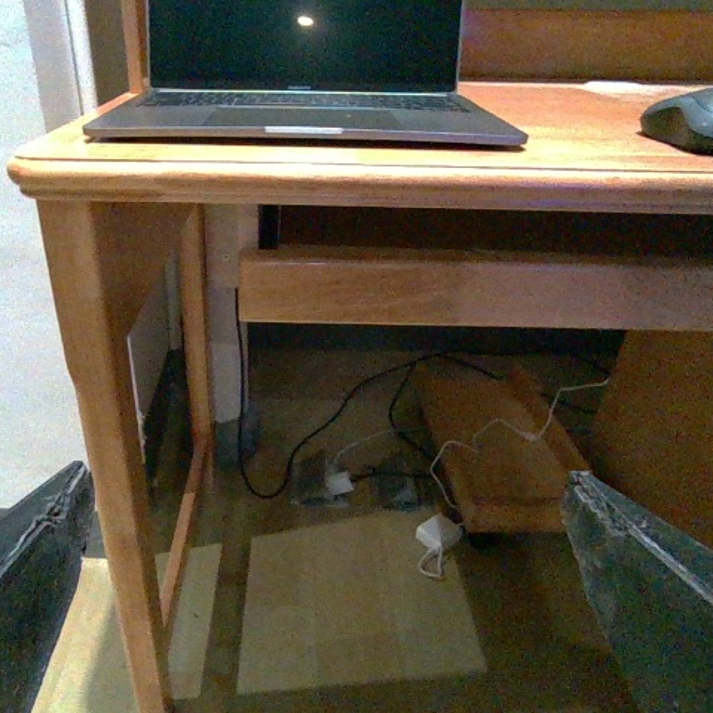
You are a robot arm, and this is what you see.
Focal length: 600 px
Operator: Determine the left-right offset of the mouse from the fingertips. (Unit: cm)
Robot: right: 27.8 centimetres
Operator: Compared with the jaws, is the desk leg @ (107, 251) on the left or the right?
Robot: left
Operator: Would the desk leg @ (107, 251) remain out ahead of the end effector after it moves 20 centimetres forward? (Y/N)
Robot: Y
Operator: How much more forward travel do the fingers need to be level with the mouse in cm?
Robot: 33.9 centimetres
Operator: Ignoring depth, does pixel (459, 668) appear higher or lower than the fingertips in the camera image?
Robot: lower
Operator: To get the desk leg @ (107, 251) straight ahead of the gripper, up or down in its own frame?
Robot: down
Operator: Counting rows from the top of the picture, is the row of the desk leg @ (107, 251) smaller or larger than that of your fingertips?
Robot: smaller
